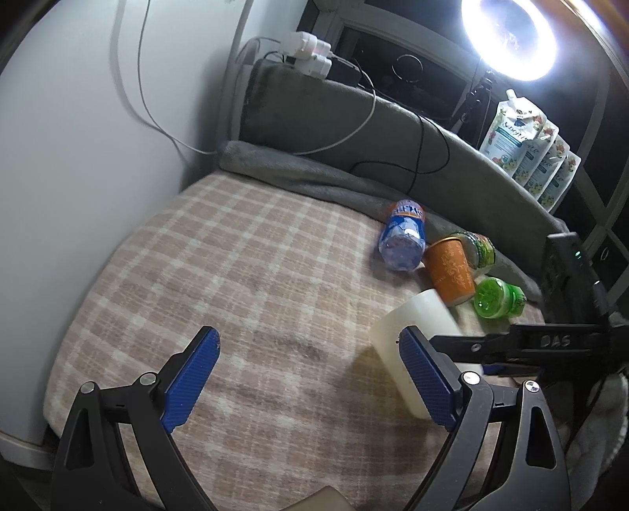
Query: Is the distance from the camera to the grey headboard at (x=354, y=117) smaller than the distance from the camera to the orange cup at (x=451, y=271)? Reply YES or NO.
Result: NO
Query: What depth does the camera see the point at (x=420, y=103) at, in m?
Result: 0.903 m
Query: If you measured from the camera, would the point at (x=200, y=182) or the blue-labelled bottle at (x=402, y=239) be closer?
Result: The blue-labelled bottle at (x=402, y=239)
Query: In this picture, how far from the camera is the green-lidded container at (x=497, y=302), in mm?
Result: 288 mm
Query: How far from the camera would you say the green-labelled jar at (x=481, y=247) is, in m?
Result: 0.311 m
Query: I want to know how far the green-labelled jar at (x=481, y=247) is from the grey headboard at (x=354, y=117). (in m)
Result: 0.296 m
